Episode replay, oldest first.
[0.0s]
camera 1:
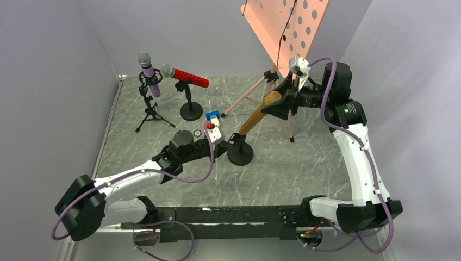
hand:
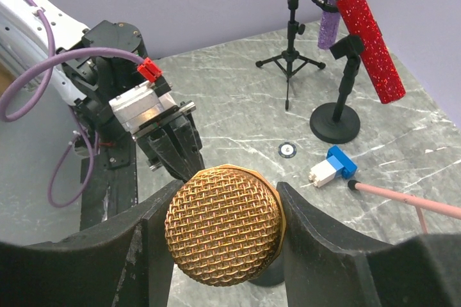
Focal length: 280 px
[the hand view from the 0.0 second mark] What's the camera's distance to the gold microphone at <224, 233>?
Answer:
approximately 102 mm
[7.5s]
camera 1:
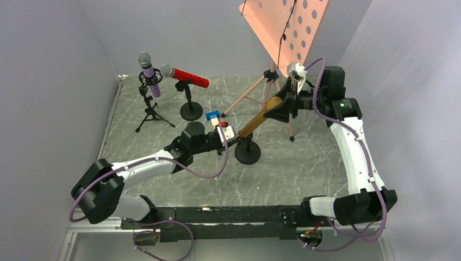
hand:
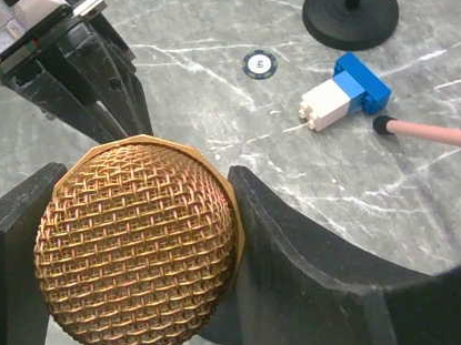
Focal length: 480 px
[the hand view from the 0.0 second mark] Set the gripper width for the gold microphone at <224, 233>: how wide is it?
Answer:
approximately 47 mm
